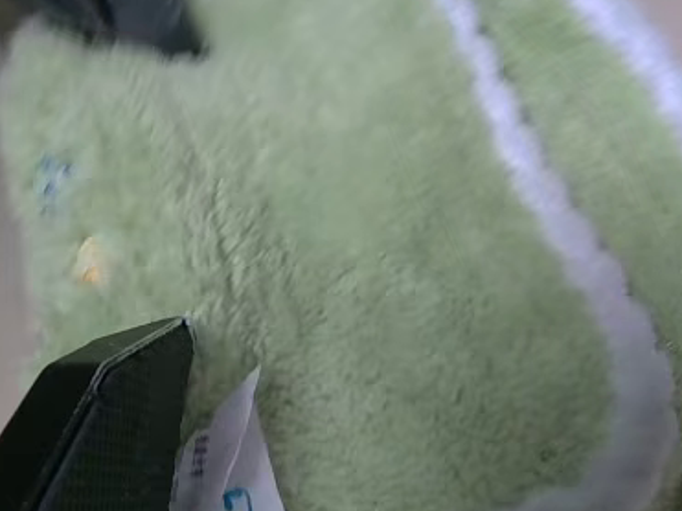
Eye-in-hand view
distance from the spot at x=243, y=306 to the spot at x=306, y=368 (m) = 0.014
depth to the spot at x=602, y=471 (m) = 0.096
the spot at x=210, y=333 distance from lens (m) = 0.109
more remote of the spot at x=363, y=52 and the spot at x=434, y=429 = spot at x=363, y=52
